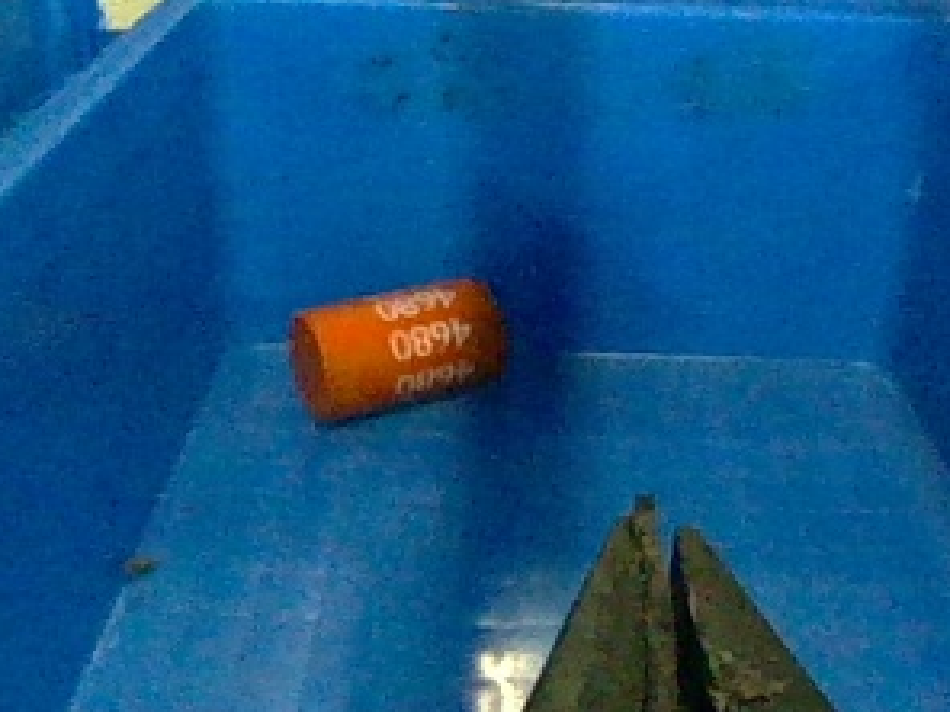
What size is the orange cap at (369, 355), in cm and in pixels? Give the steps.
Physical size ≈ 8.6 cm
Endpoints: (296, 373), (502, 323)
Size in the image = sqrt((502 - 296)^2 + (373 - 323)^2) = 212 px
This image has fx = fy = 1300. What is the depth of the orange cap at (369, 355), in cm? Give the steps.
Distance from the camera = focal length * physical size / size in the image = 1300 * 8.6 / 212 = 52.7 cm
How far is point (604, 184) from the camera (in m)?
0.54
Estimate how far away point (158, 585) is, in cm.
43.1
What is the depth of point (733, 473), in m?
0.50
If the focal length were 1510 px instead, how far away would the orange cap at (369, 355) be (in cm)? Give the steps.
Distance from the camera = focal length * physical size / size in the image = 1510 * 8.6 / 212 = 61.3 cm
